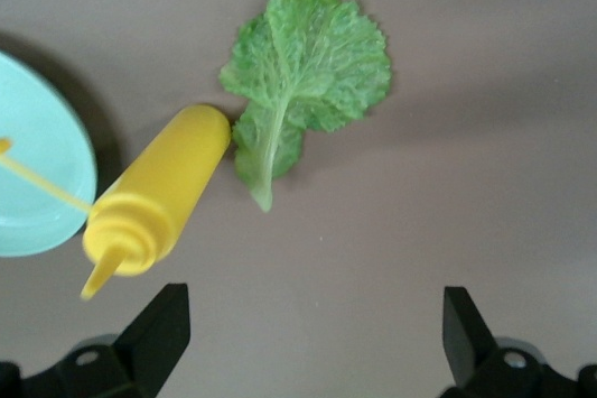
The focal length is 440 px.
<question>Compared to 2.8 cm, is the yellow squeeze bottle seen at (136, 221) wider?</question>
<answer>Yes</answer>
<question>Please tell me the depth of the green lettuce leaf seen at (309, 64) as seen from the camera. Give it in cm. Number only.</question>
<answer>31.5</answer>
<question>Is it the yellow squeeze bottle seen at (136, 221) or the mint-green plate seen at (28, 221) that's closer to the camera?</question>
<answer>yellow squeeze bottle</answer>
